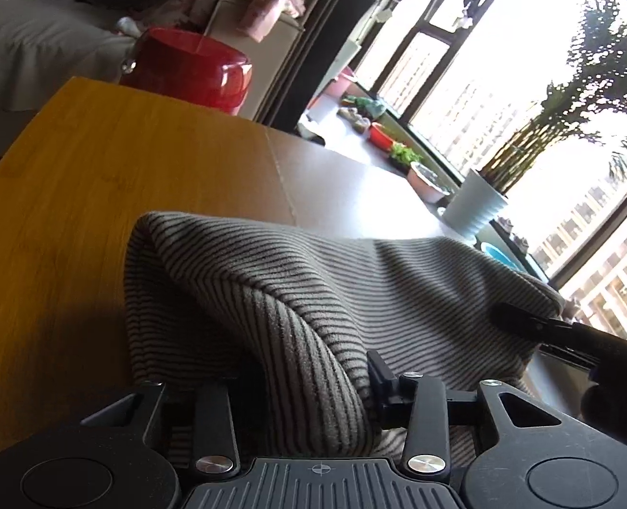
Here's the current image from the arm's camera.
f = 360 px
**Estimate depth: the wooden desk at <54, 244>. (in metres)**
0.18 meters

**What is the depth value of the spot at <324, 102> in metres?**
3.08 meters

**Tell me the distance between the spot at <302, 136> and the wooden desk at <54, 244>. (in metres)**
1.89 meters

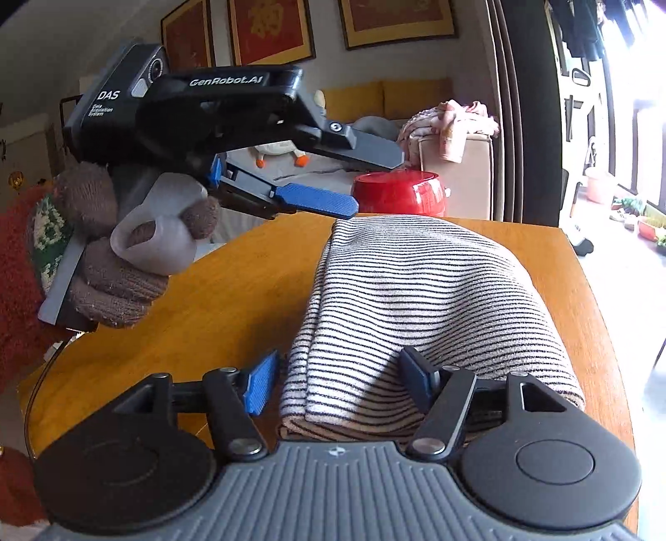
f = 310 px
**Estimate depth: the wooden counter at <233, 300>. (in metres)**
0.33 meters

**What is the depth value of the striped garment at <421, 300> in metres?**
0.15 meters

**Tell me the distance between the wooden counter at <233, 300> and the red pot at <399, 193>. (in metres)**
0.51 meters

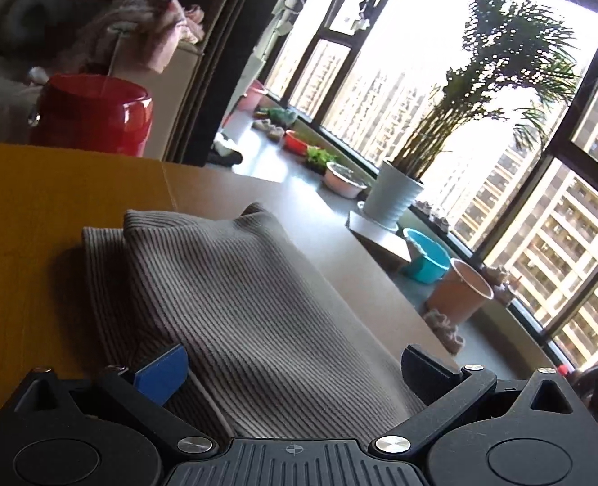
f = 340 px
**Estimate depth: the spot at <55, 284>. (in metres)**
0.20 meters

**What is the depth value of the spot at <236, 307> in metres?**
0.22 meters

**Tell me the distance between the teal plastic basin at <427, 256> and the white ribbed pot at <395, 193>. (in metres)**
0.46 meters

